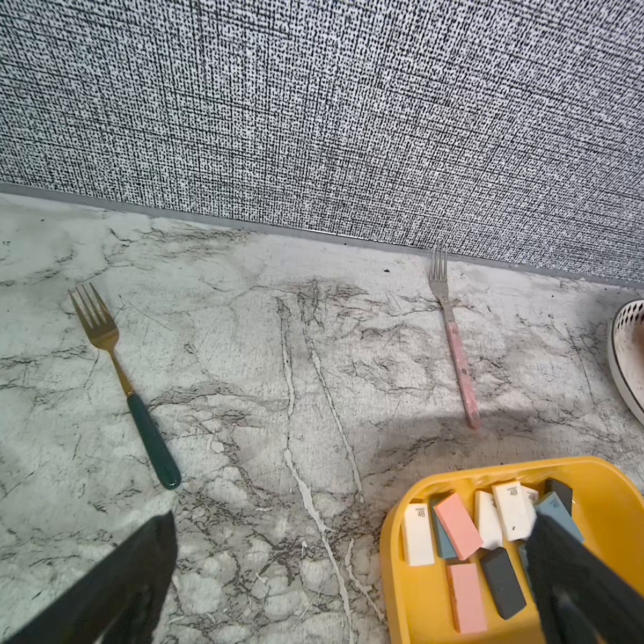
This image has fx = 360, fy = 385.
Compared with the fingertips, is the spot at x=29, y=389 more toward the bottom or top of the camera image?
The spot at x=29, y=389 is closer to the top edge than the fingertips.

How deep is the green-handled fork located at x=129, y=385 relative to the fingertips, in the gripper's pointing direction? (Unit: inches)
About 7.6 in, forward only.

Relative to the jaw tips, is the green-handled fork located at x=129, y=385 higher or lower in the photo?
The green-handled fork located at x=129, y=385 is higher in the photo.

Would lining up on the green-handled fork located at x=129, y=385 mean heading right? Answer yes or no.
No.

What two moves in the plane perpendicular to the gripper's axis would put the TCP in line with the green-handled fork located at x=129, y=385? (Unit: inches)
Go 7.3 in left and 3.7 in down.

